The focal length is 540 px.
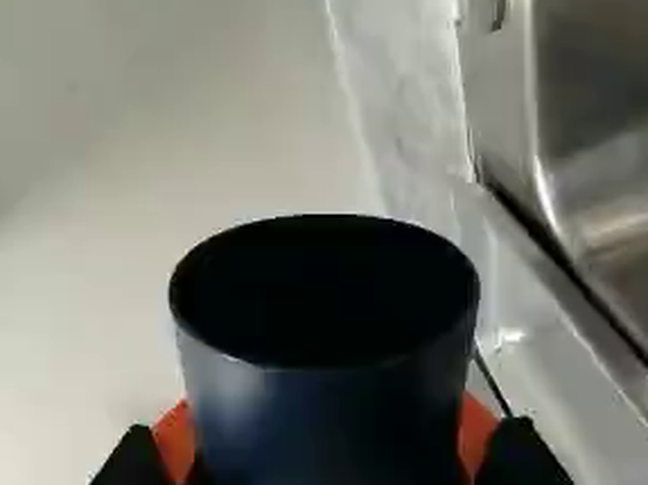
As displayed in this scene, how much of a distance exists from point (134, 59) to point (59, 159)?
4.31 inches

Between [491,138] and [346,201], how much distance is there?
0.522ft

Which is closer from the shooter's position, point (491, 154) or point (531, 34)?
point (531, 34)

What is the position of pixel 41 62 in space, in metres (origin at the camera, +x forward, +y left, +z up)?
(0.435, 0.218, 0.138)

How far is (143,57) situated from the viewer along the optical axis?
44.5 cm

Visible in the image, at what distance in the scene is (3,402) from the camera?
598mm

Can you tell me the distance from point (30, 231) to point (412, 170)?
1.164 feet

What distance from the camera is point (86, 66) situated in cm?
44.2

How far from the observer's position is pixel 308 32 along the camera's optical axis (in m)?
0.455

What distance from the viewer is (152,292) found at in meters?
0.557

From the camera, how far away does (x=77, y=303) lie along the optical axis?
55.0cm

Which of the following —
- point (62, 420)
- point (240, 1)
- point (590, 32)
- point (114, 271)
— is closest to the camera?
point (590, 32)

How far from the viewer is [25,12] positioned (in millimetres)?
416

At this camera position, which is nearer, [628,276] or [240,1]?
[628,276]

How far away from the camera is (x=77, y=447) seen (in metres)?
0.656

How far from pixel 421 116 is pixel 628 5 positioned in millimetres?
183

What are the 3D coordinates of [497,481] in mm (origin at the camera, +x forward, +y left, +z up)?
(125, -42, -58)

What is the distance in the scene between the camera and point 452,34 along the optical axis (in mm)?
436

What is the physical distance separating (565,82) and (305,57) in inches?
8.33

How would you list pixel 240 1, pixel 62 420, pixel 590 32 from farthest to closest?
pixel 62 420, pixel 240 1, pixel 590 32

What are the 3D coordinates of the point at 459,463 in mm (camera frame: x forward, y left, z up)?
(143, -37, -61)

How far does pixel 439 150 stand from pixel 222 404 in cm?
42.5

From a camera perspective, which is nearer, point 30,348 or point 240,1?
point 240,1
